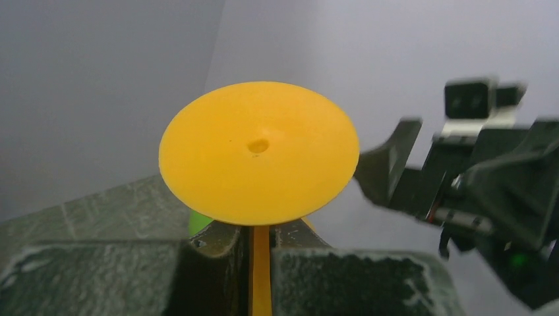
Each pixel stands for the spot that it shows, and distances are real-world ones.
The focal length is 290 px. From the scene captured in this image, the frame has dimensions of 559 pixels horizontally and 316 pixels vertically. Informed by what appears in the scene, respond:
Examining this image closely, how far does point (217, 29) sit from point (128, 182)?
0.500 m

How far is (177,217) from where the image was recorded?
74.5cm

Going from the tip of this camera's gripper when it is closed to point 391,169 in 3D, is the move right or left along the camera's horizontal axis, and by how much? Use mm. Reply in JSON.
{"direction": "right", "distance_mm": 110}

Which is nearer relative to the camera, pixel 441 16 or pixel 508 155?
pixel 508 155

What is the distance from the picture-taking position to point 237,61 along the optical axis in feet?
2.578

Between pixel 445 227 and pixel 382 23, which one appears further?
pixel 382 23

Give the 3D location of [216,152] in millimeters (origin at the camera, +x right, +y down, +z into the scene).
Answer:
(-22, -3, 101)

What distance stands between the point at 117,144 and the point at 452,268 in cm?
84.7

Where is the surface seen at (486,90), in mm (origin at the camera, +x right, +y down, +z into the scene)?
(189, -63, 256)

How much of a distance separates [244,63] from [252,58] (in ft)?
0.103

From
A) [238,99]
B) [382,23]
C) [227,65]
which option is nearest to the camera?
[238,99]

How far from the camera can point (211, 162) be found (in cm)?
9.8

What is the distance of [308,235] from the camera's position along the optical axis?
0.281 ft

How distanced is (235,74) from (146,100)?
0.245 m

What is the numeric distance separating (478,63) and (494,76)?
0.120 ft

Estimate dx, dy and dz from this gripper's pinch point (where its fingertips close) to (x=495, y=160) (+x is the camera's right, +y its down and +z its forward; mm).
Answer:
(144, -17, 30)

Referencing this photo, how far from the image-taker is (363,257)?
1.32 inches

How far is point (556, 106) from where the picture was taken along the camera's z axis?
484mm

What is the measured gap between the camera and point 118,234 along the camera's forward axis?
0.637 m

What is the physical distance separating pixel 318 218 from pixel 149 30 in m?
0.618

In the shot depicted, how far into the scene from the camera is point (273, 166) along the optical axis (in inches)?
3.84

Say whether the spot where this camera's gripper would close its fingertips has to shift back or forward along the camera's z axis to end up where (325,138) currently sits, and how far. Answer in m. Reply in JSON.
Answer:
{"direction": "back", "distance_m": 0.045}

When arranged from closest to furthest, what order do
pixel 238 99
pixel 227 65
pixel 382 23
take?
pixel 238 99, pixel 382 23, pixel 227 65

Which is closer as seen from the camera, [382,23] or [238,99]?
[238,99]

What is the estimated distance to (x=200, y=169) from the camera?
0.317 ft

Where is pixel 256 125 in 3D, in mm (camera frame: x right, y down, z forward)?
(-8, -13, 108)

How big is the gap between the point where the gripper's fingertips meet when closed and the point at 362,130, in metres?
0.550
